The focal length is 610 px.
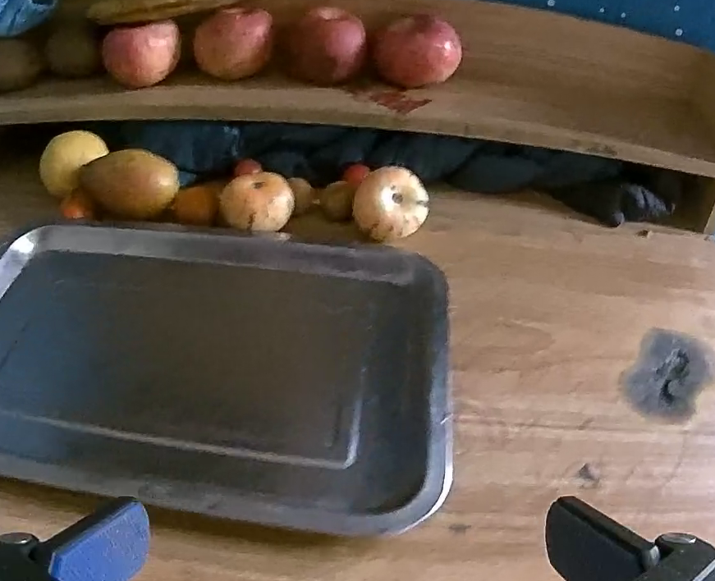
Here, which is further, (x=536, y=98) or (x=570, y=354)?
(x=536, y=98)

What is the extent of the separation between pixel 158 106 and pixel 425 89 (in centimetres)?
20.8

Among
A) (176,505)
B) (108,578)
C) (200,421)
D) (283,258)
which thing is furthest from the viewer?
(283,258)

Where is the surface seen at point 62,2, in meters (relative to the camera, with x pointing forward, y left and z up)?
(0.473, 0.263, 0.269)

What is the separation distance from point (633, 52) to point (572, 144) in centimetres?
13.8

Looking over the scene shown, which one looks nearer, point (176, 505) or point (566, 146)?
point (176, 505)

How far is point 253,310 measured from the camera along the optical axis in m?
0.366

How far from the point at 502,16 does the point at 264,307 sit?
0.321 meters

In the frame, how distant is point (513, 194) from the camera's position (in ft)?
1.602

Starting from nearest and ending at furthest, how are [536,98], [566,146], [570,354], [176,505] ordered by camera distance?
[176,505], [570,354], [566,146], [536,98]

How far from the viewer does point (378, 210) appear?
1.323ft

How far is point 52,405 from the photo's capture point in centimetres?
30.1

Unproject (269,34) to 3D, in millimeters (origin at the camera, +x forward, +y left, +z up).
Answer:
(459, 68, 204)

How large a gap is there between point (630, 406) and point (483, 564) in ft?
0.449

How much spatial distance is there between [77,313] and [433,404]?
22.3 cm

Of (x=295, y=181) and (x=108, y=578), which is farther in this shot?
(x=295, y=181)

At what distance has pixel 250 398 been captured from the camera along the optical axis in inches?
12.41

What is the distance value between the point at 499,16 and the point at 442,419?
0.356 metres

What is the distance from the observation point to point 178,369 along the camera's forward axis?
328 millimetres

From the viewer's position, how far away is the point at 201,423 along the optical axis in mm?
301

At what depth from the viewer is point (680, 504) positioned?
0.272m

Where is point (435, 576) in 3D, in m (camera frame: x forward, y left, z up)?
(0.243, -0.034, -0.121)

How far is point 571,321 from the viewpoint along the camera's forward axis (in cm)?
37.5
